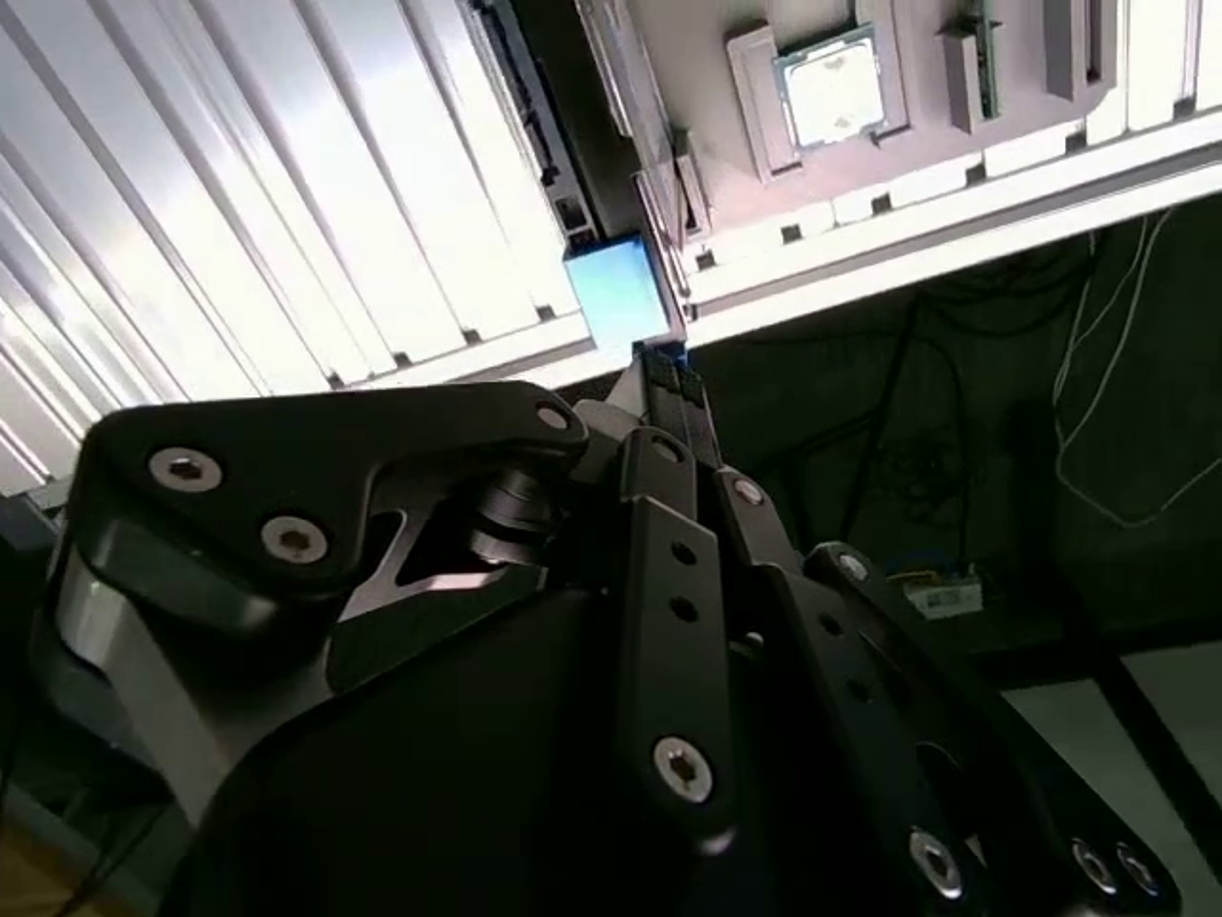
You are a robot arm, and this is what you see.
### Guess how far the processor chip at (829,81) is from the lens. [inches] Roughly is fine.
11 in.

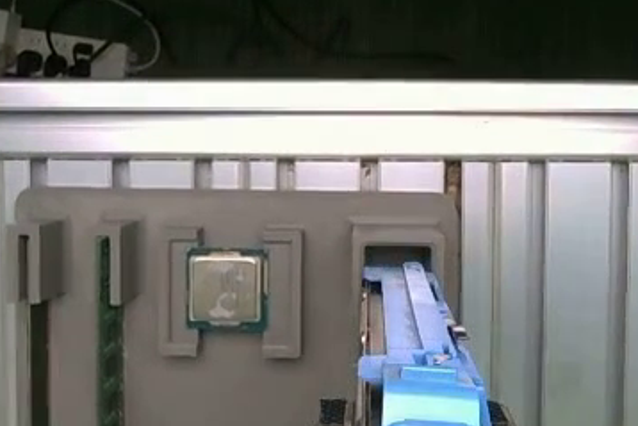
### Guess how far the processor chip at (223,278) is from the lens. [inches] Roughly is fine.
13 in.

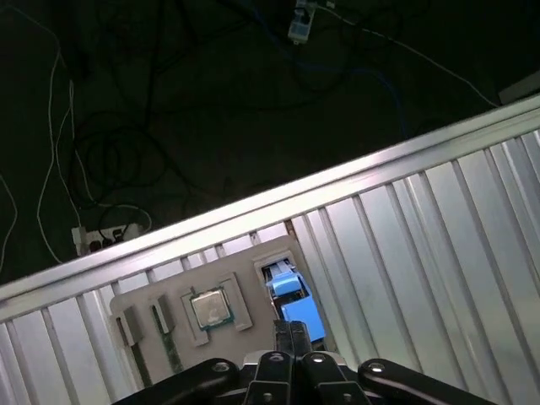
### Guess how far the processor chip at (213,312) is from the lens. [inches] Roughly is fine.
13 in.

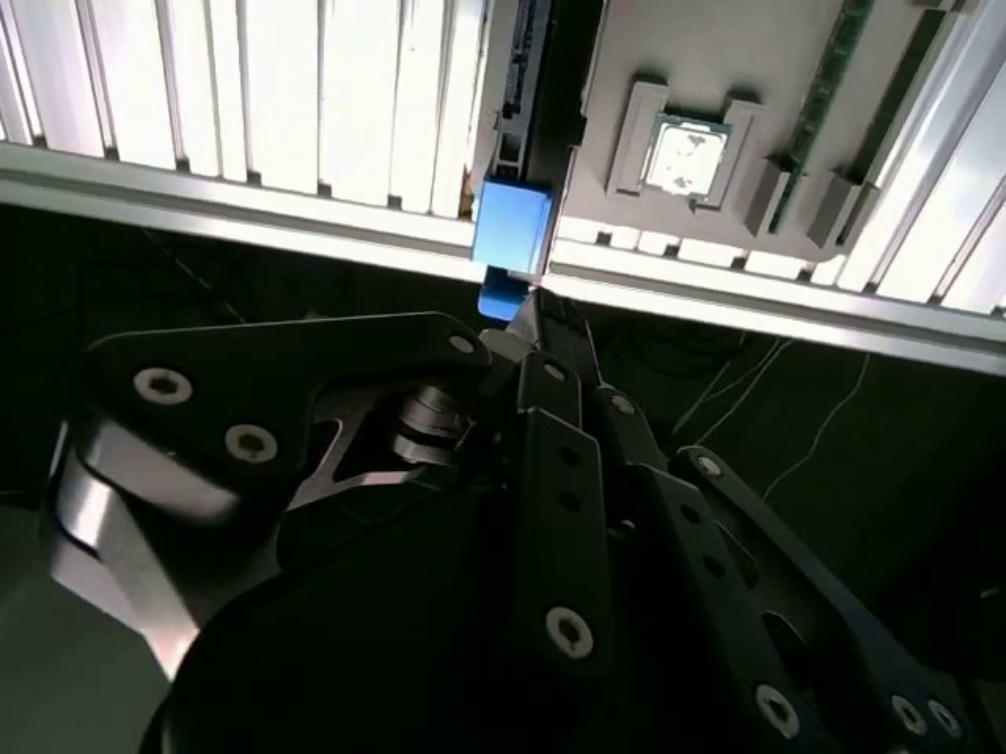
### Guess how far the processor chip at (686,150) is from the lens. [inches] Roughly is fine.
12 in.

